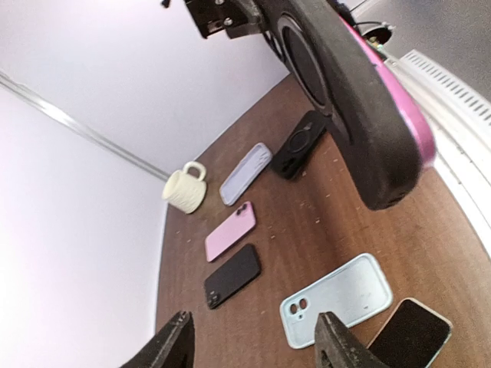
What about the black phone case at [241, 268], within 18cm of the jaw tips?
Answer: Nope.
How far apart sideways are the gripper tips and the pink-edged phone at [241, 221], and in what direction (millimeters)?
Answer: Approximately 27mm to the left.
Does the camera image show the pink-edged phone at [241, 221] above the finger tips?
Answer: Yep.
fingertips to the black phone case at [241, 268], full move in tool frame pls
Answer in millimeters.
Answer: It's 24mm to the left, 225mm down and 291mm forward in the gripper's frame.
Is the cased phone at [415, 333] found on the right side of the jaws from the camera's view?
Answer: Yep.
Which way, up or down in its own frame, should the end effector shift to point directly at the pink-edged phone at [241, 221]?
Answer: The gripper should go down.
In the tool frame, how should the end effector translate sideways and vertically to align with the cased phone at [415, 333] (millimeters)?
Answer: The sideways and vertical offset from the gripper's axis to the cased phone at [415, 333] is 168mm to the right and 133mm down.
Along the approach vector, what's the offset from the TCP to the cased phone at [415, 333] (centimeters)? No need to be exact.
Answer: Something like 6cm.
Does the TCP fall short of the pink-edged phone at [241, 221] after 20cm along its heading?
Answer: Yep.
